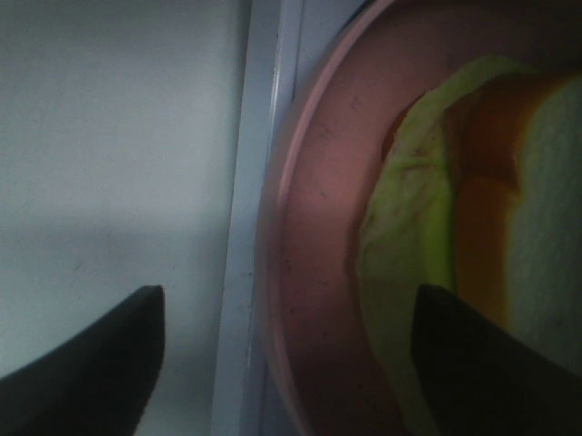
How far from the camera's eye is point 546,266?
0.464ft

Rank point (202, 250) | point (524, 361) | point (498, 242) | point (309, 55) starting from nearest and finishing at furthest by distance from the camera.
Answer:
point (524, 361) < point (498, 242) < point (309, 55) < point (202, 250)

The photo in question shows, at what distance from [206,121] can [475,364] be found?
0.145 m

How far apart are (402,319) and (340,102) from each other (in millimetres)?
75

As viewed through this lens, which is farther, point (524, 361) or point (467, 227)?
point (467, 227)

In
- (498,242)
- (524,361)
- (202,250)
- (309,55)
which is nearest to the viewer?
(524,361)

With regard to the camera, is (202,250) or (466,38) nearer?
(466,38)

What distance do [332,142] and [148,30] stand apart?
8.9cm

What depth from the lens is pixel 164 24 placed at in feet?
0.599

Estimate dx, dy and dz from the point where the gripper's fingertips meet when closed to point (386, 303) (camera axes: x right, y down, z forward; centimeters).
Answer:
(3.2, 0.3, 3.3)

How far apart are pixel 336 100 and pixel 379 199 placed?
0.117 feet

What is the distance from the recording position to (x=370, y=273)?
0.503ft

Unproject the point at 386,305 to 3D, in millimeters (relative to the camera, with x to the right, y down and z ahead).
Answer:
(32, 35, 153)

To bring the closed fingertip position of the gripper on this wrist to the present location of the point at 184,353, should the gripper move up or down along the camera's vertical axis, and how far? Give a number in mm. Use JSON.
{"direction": "down", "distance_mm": 37}

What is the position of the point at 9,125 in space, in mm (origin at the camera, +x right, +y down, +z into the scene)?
(-100, -27, 163)

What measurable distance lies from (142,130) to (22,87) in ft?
0.141

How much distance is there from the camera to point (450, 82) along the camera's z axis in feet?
0.515

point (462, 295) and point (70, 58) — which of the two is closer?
point (462, 295)

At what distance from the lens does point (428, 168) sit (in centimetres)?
15.2

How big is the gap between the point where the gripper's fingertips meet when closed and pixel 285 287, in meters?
0.027

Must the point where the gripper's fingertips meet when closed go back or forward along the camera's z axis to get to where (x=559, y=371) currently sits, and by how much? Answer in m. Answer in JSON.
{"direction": "back", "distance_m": 0.041}

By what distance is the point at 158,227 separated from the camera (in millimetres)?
192

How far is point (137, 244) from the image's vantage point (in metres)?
0.189

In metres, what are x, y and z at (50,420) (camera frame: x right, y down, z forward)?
(-0.033, 0.030, 0.063)

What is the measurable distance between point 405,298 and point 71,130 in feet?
0.445

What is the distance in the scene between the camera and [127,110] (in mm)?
181

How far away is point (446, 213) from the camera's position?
5.96 inches
